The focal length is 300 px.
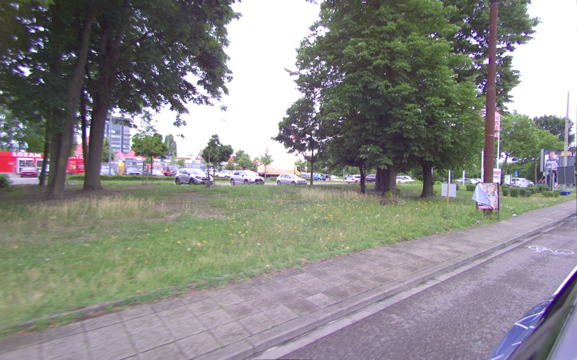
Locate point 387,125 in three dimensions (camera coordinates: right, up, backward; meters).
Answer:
(5.50, 2.63, -16.00)

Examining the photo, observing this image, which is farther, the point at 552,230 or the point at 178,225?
the point at 552,230

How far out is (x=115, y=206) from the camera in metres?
9.47

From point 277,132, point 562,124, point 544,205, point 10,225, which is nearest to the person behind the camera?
point 10,225

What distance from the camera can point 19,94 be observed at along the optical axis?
10465 millimetres

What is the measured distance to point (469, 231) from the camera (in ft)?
25.8

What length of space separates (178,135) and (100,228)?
46.9ft

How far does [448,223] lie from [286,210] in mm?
4702

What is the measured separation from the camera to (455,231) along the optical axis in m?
7.75

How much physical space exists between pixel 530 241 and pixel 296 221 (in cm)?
584

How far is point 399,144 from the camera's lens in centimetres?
1533

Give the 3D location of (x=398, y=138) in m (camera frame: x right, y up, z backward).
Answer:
(6.24, 2.04, -16.37)

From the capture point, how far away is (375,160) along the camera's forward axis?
15.8 metres

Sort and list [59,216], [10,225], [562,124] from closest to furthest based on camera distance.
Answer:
[10,225] → [59,216] → [562,124]

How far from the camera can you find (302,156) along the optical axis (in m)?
31.0

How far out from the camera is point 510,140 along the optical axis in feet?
164

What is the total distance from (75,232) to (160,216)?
2.77 m

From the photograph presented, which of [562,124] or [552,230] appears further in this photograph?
[562,124]

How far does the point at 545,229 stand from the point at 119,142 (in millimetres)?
82287

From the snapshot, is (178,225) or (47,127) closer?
(178,225)

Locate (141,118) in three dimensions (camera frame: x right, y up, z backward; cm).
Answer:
(-950, 369, -1985)

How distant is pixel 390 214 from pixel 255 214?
410 cm

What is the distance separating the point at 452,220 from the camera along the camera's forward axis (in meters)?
8.68
